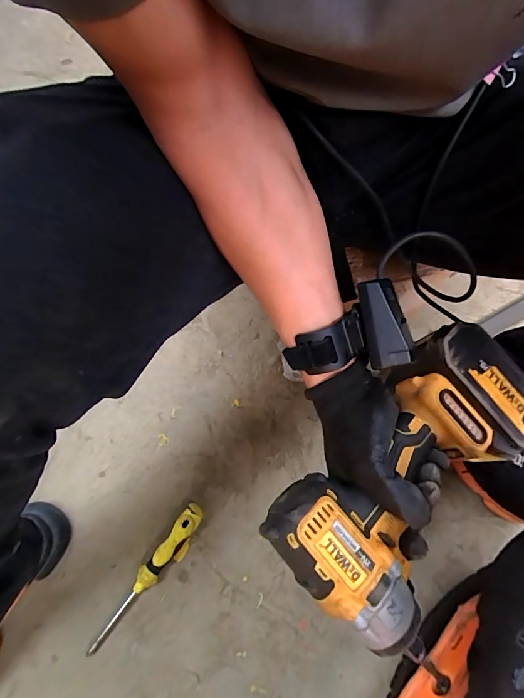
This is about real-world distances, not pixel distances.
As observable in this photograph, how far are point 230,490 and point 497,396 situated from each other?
14.33 inches

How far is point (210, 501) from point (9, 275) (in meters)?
0.443

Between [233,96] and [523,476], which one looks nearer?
[233,96]

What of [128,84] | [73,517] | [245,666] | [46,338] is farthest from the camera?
[73,517]

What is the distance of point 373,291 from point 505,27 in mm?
155

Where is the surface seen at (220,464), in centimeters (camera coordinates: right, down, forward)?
(-6.1, 17.1, 54.3)

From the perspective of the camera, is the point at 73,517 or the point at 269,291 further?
the point at 73,517

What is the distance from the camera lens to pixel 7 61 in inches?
35.19

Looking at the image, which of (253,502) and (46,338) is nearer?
(46,338)

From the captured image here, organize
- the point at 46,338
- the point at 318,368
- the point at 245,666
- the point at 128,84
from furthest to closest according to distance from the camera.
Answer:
1. the point at 245,666
2. the point at 318,368
3. the point at 128,84
4. the point at 46,338

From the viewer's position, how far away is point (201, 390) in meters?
0.591

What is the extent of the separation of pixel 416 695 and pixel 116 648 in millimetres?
369

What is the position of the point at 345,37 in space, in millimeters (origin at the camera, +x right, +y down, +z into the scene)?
(43, -159, 187)

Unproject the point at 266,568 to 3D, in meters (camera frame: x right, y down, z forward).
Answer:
(0.005, 0.292, 0.489)

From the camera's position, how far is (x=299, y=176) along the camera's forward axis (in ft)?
0.903

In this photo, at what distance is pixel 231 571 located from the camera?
0.491 m

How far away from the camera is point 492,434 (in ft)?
1.019

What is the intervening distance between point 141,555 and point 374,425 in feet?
1.271

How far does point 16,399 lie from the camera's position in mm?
168

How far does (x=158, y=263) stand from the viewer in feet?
0.762

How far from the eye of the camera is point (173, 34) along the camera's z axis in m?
0.189

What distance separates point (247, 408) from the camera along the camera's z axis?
57.4 centimetres

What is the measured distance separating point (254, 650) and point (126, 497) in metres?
0.254
